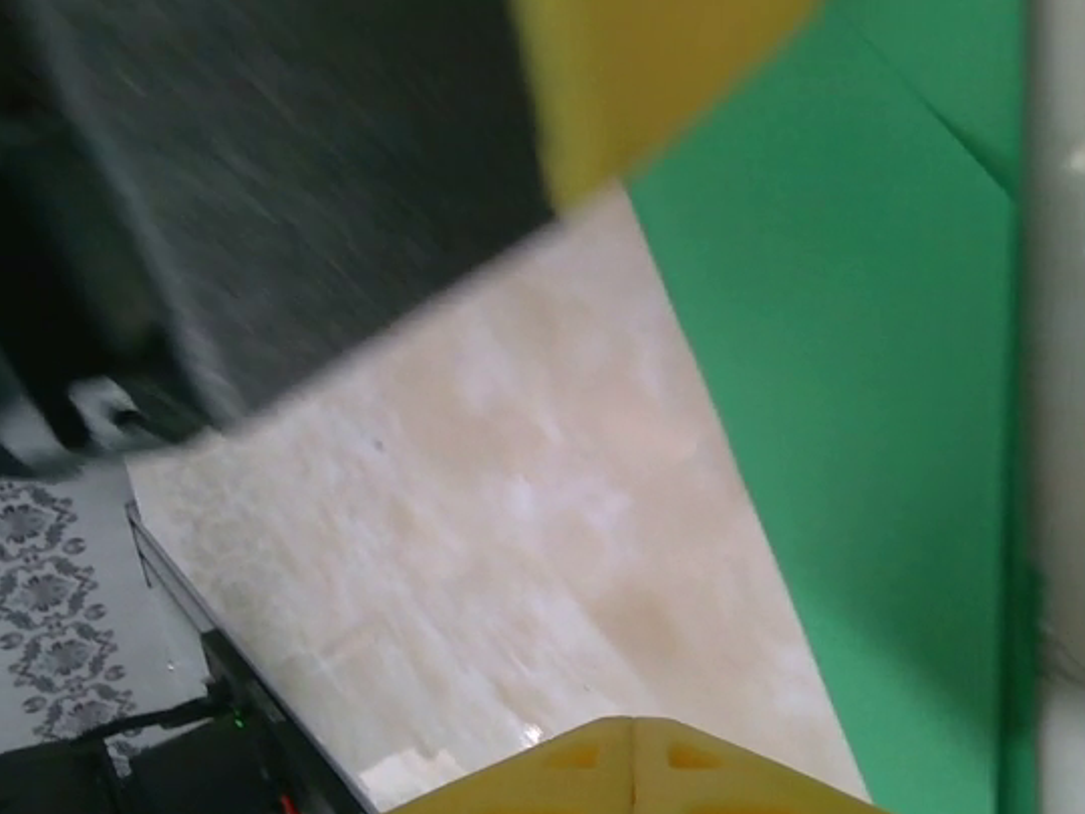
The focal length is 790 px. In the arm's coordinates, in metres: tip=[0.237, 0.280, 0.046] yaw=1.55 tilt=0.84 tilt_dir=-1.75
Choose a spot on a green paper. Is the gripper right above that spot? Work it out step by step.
Green paper: pixel (830, 236)
Spot straight below the gripper: (821, 641)
Offset right in the picture ≈ -0.002 m
Offset up in the picture ≈ 0.058 m
Picture right, in the arm's axes = (cos(yaw), sin(yaw)) = (cos(1.55), sin(1.55)) = (0.021, 1.000)
Picture up, in the arm's axes = (-sin(yaw), cos(yaw)) = (-1.000, 0.021)
Move = offset right × picture right + offset up × picture up = -0.002 × (0.021, 1.000) + 0.058 × (-1.000, 0.021) = (-0.058, -0.001) m
Target = tip + move = (0.237, 0.280) + (-0.058, -0.001) = (0.179, 0.279) m
Length of the move = √((-0.058)² + (-0.001)²) = 0.058 m
Lined up (within 0.02 m)? 0.058 ≥ 0.02, so no
